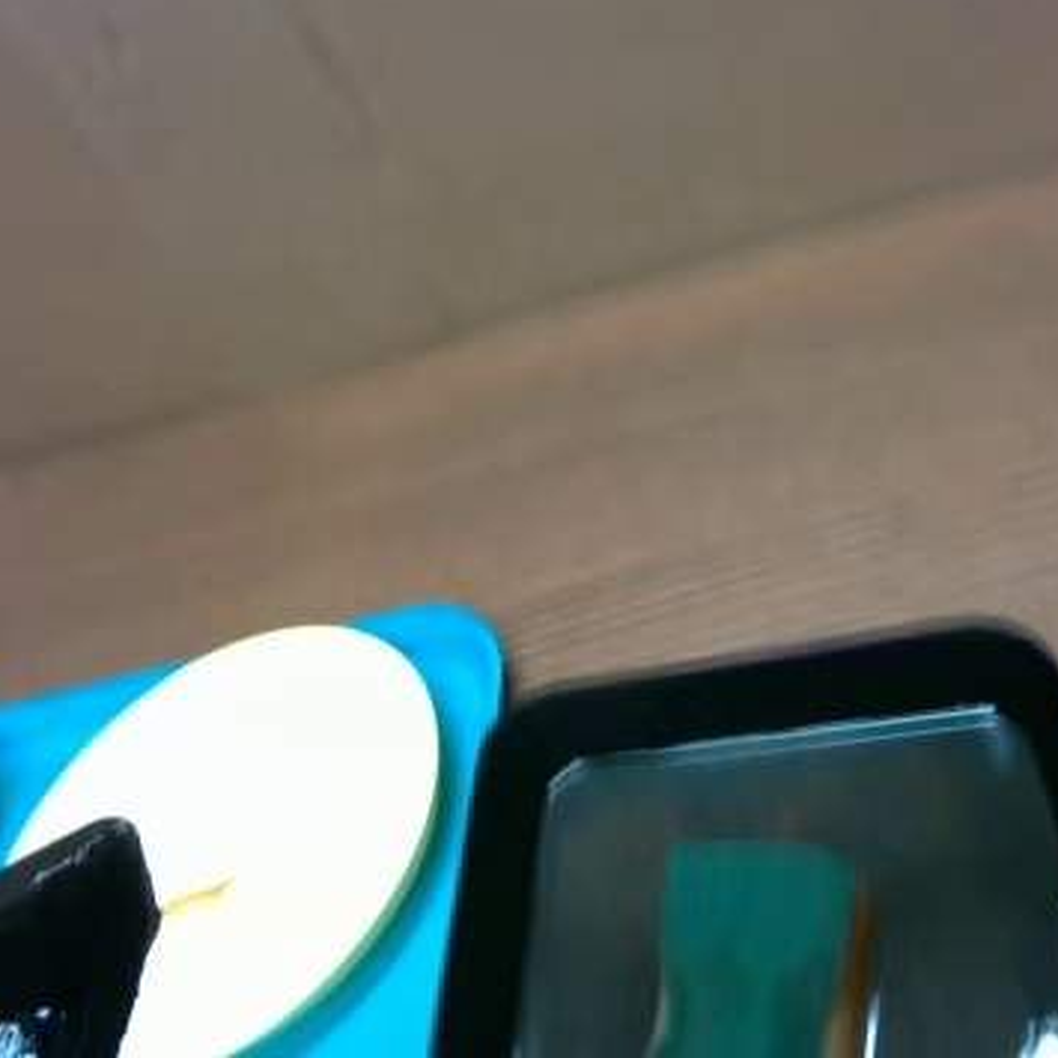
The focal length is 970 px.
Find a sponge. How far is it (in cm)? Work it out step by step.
Pixel: (767, 943)
Endpoints: (660, 950), (868, 950)
Size in pixels = 868 − 660 = 208 px
True size ≈ 5.7 cm
Distance from the camera = focal length × true size / size in pixels = 970 × 5.7 / 208 = 26.6 cm
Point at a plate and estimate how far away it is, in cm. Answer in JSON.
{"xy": [263, 764], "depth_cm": 40.3}
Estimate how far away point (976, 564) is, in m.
0.37
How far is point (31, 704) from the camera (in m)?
0.47
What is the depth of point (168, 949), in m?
0.35
